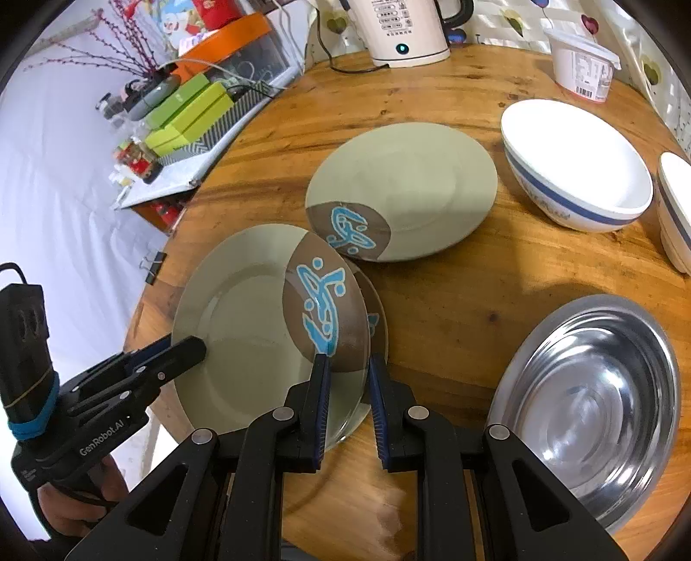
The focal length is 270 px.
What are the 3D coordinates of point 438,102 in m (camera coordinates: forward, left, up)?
(0.236, -0.108, 0.221)

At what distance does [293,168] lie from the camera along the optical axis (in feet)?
0.876

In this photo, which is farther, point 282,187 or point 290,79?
point 290,79

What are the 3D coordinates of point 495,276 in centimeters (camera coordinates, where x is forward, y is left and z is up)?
(14.7, -9.4, 1.0)

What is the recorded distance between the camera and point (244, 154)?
0.339 metres

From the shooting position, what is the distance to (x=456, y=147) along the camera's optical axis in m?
0.177

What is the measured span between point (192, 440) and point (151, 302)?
1.019 feet

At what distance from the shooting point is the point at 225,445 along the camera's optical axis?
67 mm

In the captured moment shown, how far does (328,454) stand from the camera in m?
0.142

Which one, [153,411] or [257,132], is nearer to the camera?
[153,411]

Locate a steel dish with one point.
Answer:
(595,401)

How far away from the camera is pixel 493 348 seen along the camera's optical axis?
0.133 m

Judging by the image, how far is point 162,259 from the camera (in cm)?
31.1

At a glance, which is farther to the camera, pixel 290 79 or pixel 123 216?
pixel 123 216

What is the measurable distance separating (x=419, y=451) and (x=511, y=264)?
5.28 inches

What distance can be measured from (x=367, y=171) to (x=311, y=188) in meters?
0.050

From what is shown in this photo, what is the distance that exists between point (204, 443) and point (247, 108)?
2.017ft

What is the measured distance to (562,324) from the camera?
89 millimetres
